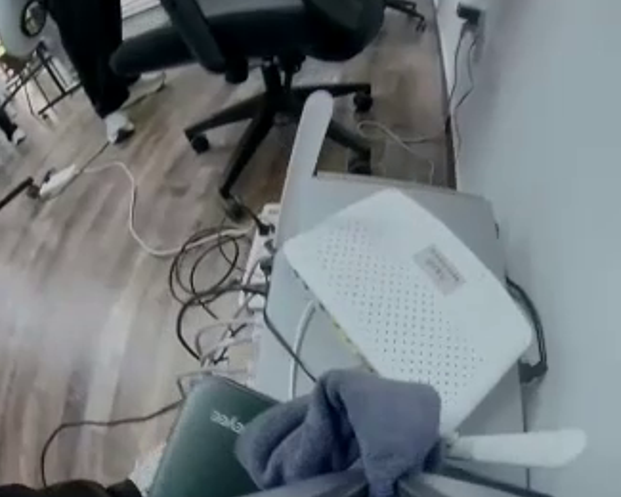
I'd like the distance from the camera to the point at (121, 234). 917 millimeters
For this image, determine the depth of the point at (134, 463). 514 millimeters
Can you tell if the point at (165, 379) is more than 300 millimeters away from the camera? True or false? true
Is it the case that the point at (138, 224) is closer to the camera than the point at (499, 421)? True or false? false
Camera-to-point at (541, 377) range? 205 millimeters
